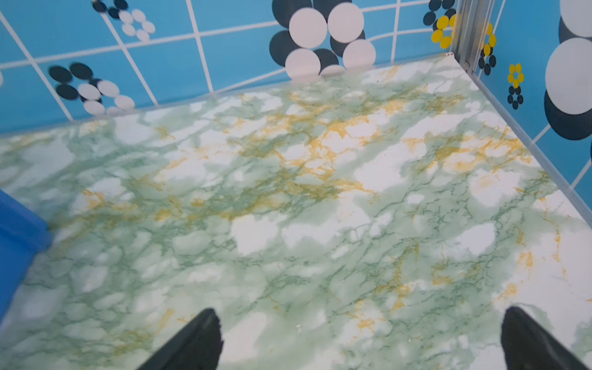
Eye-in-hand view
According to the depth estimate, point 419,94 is 37.0 cm from the camera.
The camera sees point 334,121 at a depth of 36.9 cm.
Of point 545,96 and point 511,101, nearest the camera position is point 545,96.
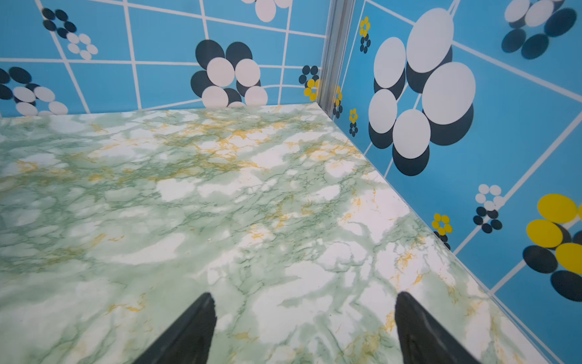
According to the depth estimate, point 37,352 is 17.4 cm from the camera.
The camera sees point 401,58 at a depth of 36.1 cm.
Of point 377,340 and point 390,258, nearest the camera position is point 377,340.
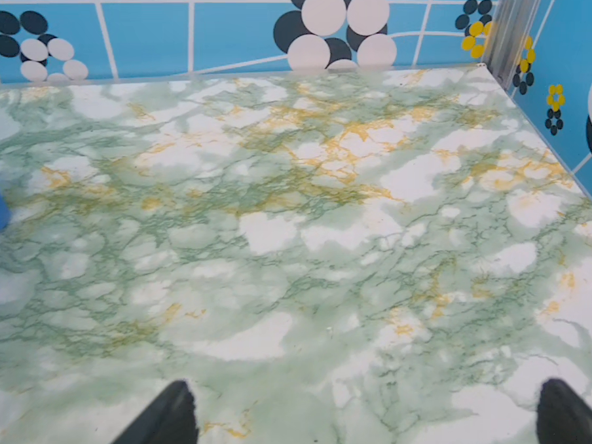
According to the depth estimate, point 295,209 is 38.6 cm from the camera.
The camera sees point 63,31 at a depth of 49.4 cm.
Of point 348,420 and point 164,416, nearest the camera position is point 164,416.
